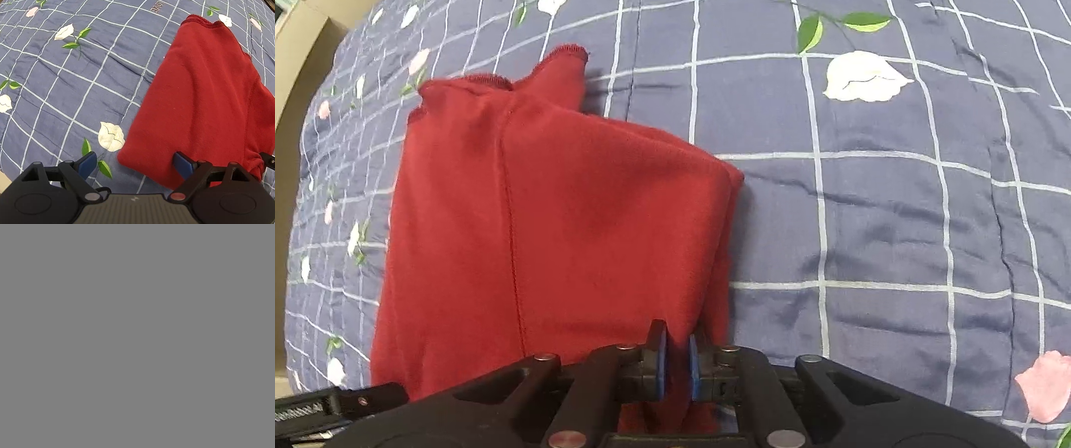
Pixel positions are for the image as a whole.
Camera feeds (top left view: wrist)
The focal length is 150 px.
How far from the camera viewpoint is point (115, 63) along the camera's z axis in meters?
0.230

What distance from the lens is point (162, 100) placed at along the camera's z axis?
0.568 feet

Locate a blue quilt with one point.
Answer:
[65,71]

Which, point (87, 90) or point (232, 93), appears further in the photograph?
point (87, 90)

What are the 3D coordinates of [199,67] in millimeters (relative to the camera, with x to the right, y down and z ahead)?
(84, -61, 179)

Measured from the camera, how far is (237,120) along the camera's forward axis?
0.176 m

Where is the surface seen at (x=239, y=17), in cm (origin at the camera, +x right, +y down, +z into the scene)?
(29.5, -28.0, 27.8)

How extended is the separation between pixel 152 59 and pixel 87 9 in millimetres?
199

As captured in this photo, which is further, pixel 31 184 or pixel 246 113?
pixel 246 113

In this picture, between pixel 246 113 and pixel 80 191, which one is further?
pixel 246 113

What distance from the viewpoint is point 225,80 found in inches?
7.14

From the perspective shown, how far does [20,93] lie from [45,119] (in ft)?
0.297

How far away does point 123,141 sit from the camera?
20.8cm

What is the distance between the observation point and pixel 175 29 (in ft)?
0.826

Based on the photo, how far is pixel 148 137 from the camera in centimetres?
16.3

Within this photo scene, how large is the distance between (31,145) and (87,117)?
0.385ft

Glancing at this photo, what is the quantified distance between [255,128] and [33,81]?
398mm

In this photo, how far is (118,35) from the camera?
0.240 meters
